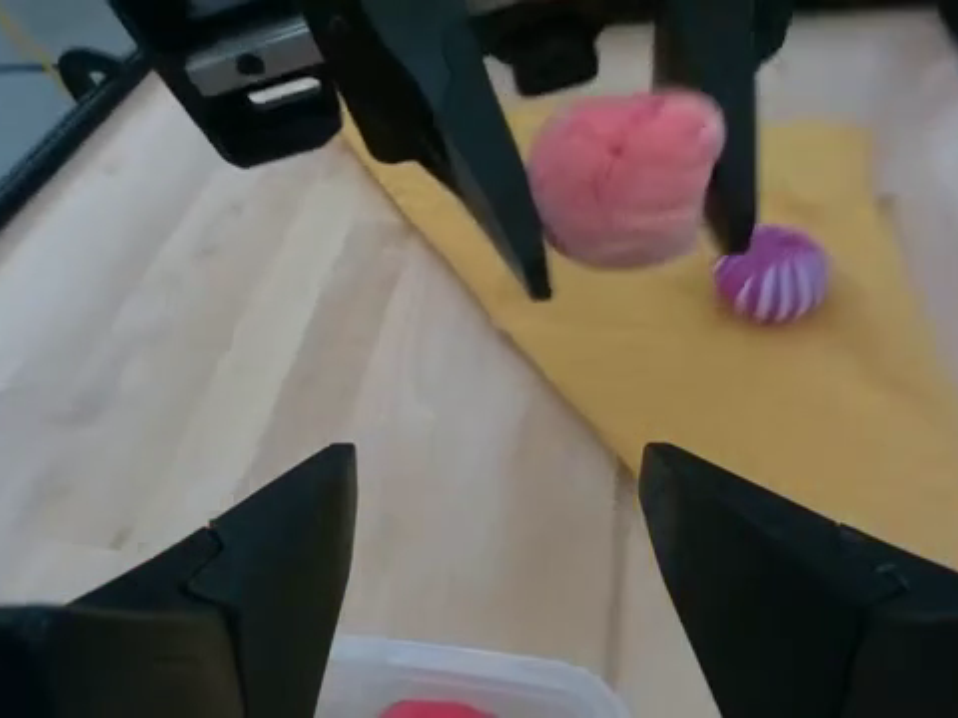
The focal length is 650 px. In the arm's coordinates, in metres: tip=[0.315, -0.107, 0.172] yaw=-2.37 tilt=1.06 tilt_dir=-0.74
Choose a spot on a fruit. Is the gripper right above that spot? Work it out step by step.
Fruit: pixel (625, 176)
Going straight down, the gripper lands at: (517, 683)
Offset right in the picture ≈ 0.019 m
Offset up in the picture ≈ 0.021 m
Picture right, in the arm's axes = (cos(yaw), sin(yaw)) = (cos(-2.37), sin(-2.37)) = (-0.717, -0.697)
Picture up, in the arm's axes = (-sin(yaw), cos(yaw)) = (0.697, -0.717)
Move = offset right * picture right + offset up * picture up = 0.019 * (-0.717, -0.697) + 0.021 * (0.697, -0.717) = (0.001, -0.028) m
Goal = tip + move = (0.315, -0.107) + (0.001, -0.028) = (0.316, -0.135) m
Length of the move = sqrt(0.001^2 + (-0.028)^2) = 0.028 m
Lined up (within 0.02 m)? 0.028 >= 0.02, so no
